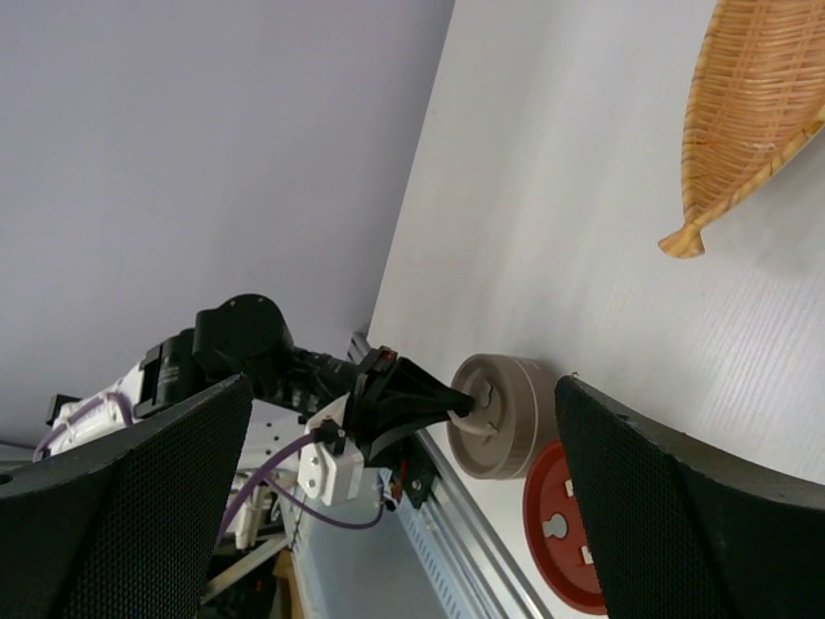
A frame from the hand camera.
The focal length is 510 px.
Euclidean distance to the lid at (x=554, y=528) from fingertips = 277 mm.
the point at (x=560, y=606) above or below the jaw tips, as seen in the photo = Below.
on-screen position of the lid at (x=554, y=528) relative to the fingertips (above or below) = Below.
